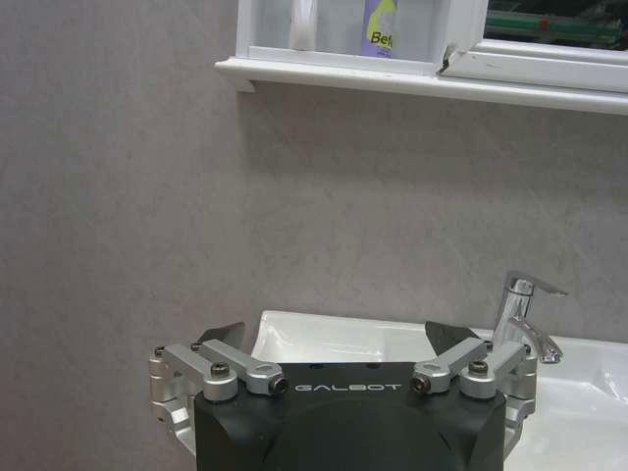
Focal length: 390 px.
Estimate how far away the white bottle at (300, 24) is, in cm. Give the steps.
True size ≈ 3.4 cm
Edge pixels: (291, 23), (317, 26)
Size in the image = √((317 - 291)² + (26 - 23)²) = 26 px
Depth = focal length × true size / size in the image = 390 × 3.4 / 26 = 51.0 cm
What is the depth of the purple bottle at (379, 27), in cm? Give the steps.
True size ≈ 4.2 cm
Edge pixels: (363, 26), (394, 29)
Size in the image = √((394 - 363)² + (29 - 26)²) = 31 px
Depth = focal length × true size / size in the image = 390 × 4.2 / 31 = 52.8 cm
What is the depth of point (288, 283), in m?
0.671
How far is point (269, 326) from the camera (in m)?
0.646
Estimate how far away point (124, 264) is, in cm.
67.3
